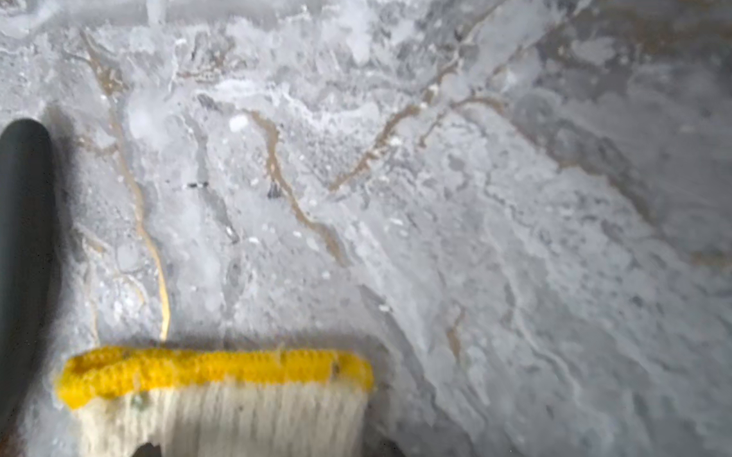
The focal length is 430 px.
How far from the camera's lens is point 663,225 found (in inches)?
4.20

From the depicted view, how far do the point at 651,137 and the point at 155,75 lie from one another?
4.81 inches

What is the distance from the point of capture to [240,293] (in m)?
0.106

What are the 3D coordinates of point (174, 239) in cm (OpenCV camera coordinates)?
(-5.2, 0.3, 10.8)

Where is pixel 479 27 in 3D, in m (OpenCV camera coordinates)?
(0.026, -0.046, 0.113)

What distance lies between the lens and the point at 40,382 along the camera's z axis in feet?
0.338

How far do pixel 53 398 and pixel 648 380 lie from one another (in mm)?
141

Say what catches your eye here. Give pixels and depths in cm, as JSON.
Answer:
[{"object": "yellow cuff", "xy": [215, 366], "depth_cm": 9.2}]

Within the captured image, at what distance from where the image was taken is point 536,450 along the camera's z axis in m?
0.101

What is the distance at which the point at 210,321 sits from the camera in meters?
0.105

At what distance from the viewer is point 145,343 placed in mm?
105

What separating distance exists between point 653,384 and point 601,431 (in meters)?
0.013

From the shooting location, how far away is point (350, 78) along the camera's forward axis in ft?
0.369

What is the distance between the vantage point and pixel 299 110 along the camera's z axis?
0.112 metres
